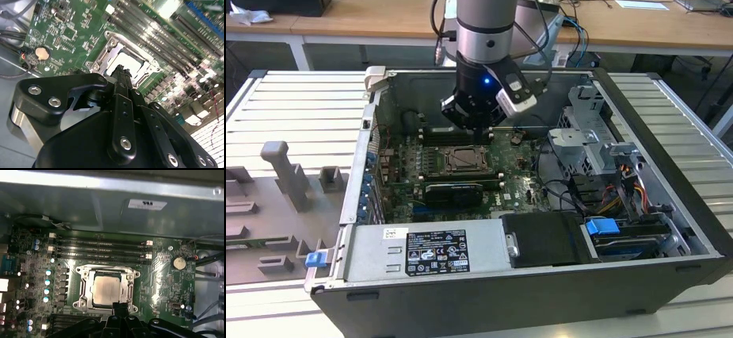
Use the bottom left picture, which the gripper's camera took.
distance from camera to the coin battery near [179, 262]? Roughly is fine. 9 in.
distance from camera to the cpu cover near [130, 290]? Roughly is fine. 8 in.
distance from camera to the spot at [63, 237]? Roughly is fine. 9 in.
distance from camera to the spot at [194, 313]? Roughly is fine. 9 in.
distance from camera to the spot at [83, 217]? Roughly is fine. 7 in.
